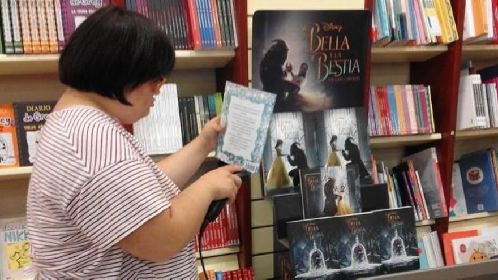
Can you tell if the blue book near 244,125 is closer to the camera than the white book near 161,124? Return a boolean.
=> True
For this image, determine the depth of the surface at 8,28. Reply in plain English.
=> About 1.94 m.
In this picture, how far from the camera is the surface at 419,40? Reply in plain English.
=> Maybe 2.25 m.
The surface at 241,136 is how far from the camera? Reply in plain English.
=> Roughly 1.69 m from the viewpoint.
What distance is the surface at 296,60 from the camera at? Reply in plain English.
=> About 1.98 m from the camera.
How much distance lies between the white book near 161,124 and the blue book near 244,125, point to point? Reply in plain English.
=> 0.46 m
